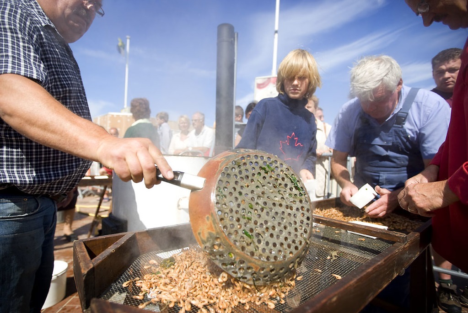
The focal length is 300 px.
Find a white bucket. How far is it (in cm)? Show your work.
Location: (57, 284)
Endpoints: (49, 307), (63, 261)
Size in pixels = √((63 - 49)² + (307 - 261)²) = 48 px
Actual size ≈ 24.6 cm
Distance from the camera = focal length × actual size / size in pixels = 300 × 24.6 / 48 = 153.8 cm
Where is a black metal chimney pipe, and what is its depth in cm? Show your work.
Location: (224, 88)
Endpoints: (223, 151), (226, 24)
Size in pixels = √((226 - 223)² + (151 - 24)²) = 127 px
Actual size ≈ 93.1 cm
Distance from the camera = focal length × actual size / size in pixels = 300 × 93.1 / 127 = 219.9 cm
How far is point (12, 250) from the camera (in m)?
0.88
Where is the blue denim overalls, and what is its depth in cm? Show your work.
Location: (386, 151)
Endpoints: (374, 187), (410, 89)
Size in pixels = √((410 - 374)² + (187 - 89)²) = 104 px
Actual size ≈ 50.0 cm
Distance from the camera = focal length × actual size / size in pixels = 300 × 50.0 / 104 = 144.2 cm
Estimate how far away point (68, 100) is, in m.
0.99
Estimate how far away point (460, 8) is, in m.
1.03
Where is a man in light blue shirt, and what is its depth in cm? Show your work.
Location: (385, 132)
Endpoints: (368, 215), (398, 65)
Size in pixels = √((398 - 368)² + (215 - 65)²) = 153 px
Actual size ≈ 72.7 cm
Distance from the camera = focal length × actual size / size in pixels = 300 × 72.7 / 153 = 142.5 cm
